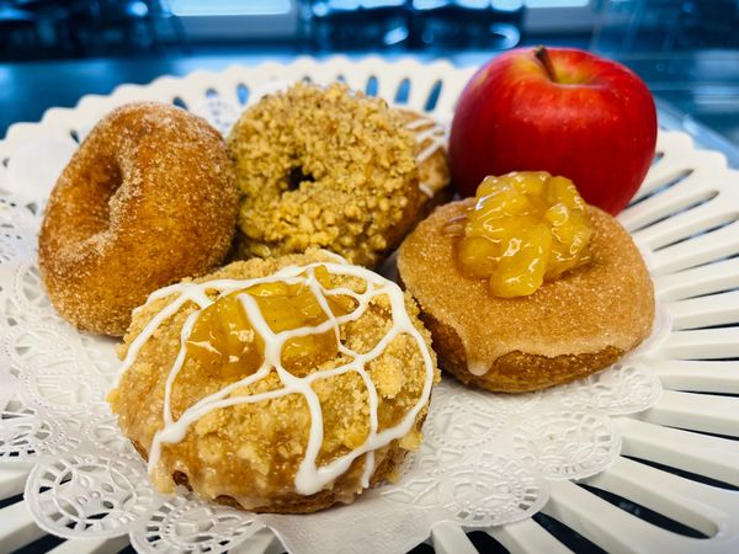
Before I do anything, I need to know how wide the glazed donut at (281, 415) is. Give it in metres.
0.088 metres
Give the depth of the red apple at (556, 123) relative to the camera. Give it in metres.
0.337 metres
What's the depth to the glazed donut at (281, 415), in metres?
0.243 metres
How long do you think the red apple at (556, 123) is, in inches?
2.9 inches
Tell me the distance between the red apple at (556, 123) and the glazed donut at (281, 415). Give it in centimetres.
15.9 centimetres
